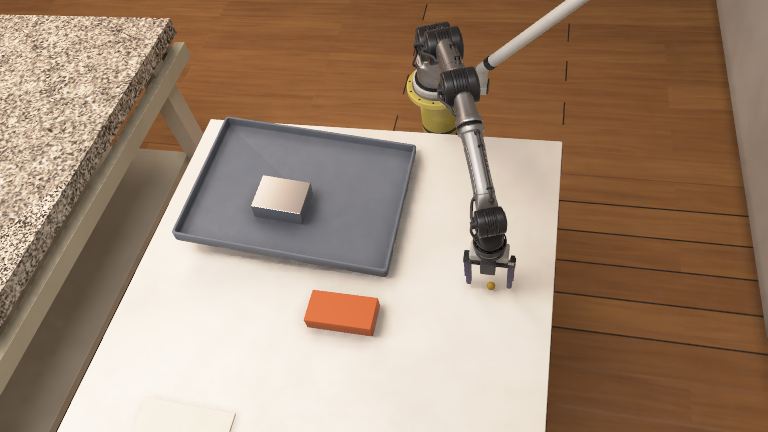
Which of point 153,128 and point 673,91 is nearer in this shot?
point 673,91

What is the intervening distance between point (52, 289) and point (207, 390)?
1.937 feet

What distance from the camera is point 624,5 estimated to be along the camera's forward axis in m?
3.079

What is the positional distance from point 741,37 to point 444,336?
2.125 metres

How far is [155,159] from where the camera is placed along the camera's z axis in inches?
92.87

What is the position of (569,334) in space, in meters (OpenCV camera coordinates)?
(0.655, 0.418, 2.124)

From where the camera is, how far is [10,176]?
169.0cm

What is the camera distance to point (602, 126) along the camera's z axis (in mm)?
2644

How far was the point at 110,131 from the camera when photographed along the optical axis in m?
1.793

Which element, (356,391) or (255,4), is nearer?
(356,391)

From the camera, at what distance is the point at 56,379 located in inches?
73.51

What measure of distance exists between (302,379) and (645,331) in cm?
132.8

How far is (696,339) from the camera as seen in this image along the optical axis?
2.054m

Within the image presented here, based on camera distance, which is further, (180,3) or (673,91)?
(180,3)

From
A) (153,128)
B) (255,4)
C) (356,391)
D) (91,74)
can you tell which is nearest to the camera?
(356,391)

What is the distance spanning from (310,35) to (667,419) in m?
2.495

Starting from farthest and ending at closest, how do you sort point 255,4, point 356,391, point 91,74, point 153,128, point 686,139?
point 255,4 > point 153,128 > point 686,139 > point 91,74 > point 356,391

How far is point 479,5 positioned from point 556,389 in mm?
2102

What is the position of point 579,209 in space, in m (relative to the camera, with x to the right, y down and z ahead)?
(0.784, -0.026, 2.415)

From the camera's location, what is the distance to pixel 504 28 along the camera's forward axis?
3.102m

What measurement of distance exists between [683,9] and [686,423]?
2083 millimetres

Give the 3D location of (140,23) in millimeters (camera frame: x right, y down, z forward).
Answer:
(-822, -650, 2031)

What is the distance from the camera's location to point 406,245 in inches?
59.15
